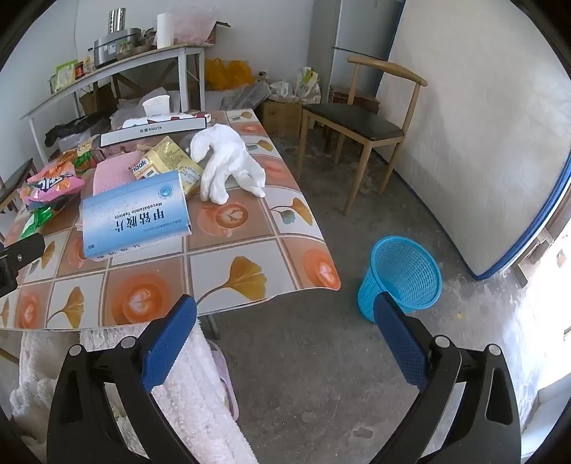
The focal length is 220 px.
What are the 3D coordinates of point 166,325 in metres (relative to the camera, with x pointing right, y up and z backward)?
(-0.048, -0.037, -0.077)

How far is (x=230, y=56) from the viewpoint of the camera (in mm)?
1496

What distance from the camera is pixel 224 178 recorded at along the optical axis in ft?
0.920

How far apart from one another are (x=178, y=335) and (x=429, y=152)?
1.392 meters

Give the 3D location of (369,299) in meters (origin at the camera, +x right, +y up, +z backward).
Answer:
(0.263, -0.190, -0.612)

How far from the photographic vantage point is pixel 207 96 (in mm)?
1355

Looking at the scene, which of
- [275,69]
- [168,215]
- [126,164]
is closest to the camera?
[168,215]

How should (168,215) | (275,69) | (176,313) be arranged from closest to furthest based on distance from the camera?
1. (176,313)
2. (168,215)
3. (275,69)

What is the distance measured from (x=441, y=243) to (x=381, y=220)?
0.370 metres

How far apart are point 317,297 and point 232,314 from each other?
0.282 meters

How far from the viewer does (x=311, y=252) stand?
0.241 meters

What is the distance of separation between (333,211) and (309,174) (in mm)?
314

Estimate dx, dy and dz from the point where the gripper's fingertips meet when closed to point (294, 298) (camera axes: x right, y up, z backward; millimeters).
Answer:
(39, -168, -574)

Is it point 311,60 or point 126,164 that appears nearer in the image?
point 126,164

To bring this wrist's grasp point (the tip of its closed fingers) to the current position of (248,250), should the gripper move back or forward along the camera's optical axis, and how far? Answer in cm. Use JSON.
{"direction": "forward", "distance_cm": 9.1}

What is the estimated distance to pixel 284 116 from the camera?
140.5cm

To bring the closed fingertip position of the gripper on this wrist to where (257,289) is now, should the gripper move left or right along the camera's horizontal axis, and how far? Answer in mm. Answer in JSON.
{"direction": "left", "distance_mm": 24}

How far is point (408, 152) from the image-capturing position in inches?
46.12

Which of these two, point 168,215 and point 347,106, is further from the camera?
point 347,106

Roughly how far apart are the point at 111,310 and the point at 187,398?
0.115 m

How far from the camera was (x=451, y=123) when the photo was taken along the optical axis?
2.591ft

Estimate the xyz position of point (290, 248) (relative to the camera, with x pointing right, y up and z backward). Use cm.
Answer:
(0.9, -1.3, -23.0)

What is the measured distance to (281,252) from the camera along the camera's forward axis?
0.223m

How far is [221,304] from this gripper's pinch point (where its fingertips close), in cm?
7.6

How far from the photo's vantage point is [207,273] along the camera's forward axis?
0.649 feet

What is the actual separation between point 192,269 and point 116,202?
4.55 inches

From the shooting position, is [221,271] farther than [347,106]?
No
